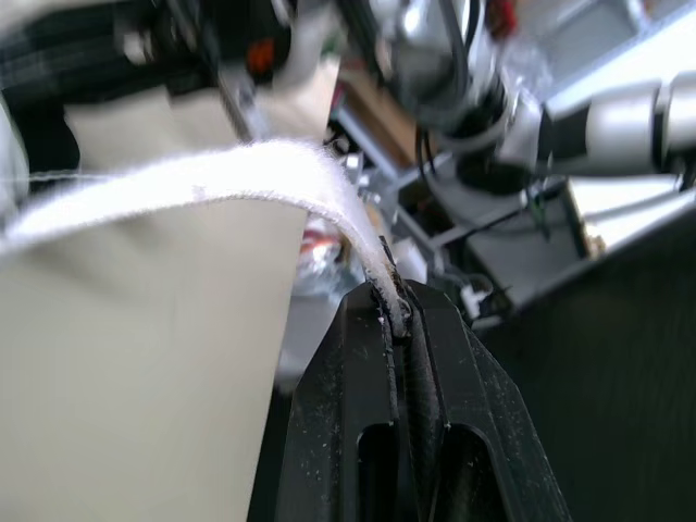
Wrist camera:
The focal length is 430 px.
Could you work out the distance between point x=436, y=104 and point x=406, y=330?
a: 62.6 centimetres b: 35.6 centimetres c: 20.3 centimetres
c: 20.3 centimetres
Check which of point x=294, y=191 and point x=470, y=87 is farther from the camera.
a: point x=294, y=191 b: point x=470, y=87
b: point x=470, y=87
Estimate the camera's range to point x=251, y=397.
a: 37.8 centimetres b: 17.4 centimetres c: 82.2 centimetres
b: 17.4 centimetres
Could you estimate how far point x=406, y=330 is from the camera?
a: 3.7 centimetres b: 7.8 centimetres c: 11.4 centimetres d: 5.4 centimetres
b: 7.8 centimetres
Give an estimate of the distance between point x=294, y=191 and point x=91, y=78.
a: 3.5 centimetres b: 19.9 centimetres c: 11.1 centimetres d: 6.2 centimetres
c: 11.1 centimetres
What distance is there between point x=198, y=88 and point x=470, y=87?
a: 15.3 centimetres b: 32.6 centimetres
a: 15.3 centimetres
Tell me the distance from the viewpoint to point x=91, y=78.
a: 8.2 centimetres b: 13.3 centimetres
b: 13.3 centimetres
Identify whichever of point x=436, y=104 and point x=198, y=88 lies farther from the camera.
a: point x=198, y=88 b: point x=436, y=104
b: point x=436, y=104
